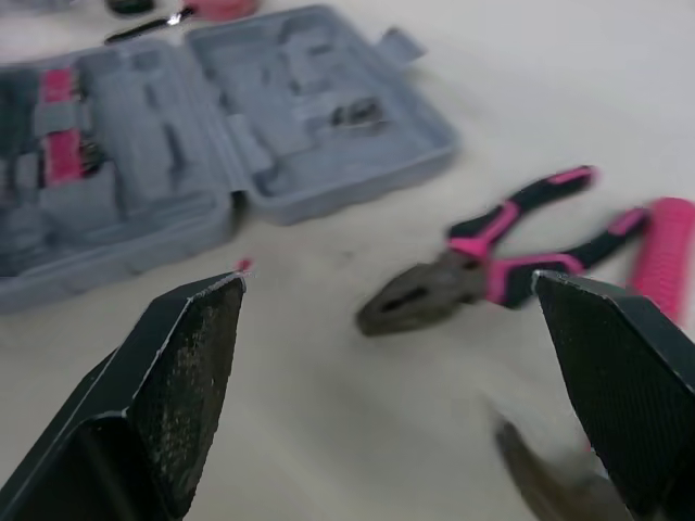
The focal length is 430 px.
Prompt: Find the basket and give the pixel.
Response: This photo doesn't show any basket.

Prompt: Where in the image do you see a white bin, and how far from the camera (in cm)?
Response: I can't spot any white bin.

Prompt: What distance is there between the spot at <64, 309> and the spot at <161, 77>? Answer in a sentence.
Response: It comes to 16.8 cm.

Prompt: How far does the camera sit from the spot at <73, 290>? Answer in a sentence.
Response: The camera is 19.1 cm from the spot at <73, 290>.

